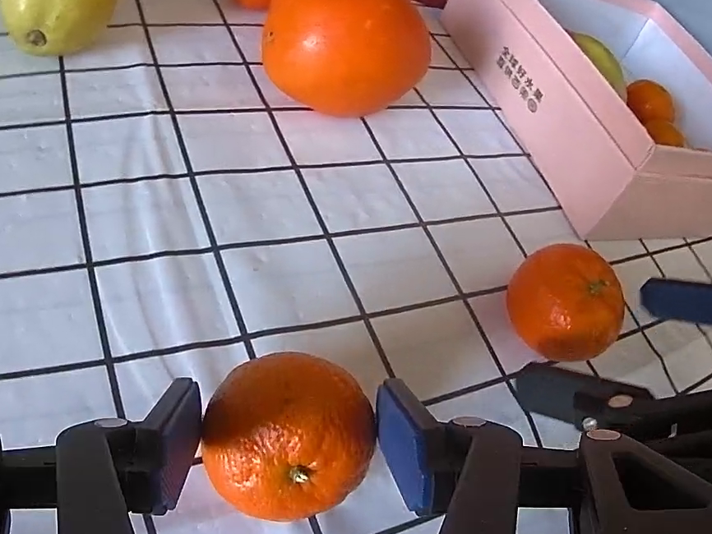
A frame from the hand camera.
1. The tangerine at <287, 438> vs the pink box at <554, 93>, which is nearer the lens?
the tangerine
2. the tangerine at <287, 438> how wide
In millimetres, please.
39 mm
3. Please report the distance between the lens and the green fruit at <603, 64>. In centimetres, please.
29.8 cm
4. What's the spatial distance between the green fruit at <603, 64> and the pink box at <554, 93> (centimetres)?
3.8 cm
